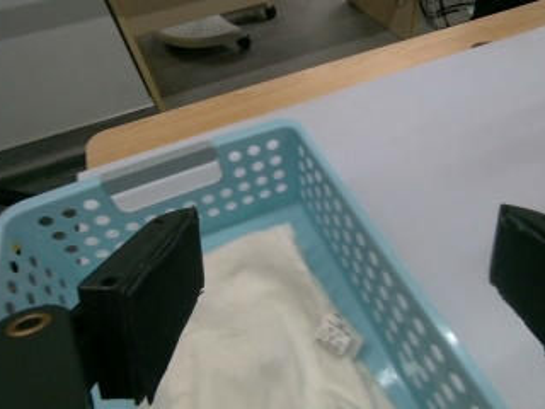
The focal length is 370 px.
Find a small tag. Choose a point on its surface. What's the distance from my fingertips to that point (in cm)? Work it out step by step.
Where the fingertips would meet: pixel (340, 229), depth ≈ 11.4 cm
Small tag: pixel (339, 333), depth ≈ 22.3 cm
Ahead = object depth - fingertip depth = 22.3 - 11.4 = 10.9 cm
Right of the fingertips ≈ 0.9 cm
Down from the fingertips ≈ 7.0 cm
Total distance = √(ahead² + right² + down²) = √(10.9² + 0.9² + 7.0²) = 13.0 cm
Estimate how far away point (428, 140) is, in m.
0.38
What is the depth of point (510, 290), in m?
0.09
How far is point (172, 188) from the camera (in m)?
0.33
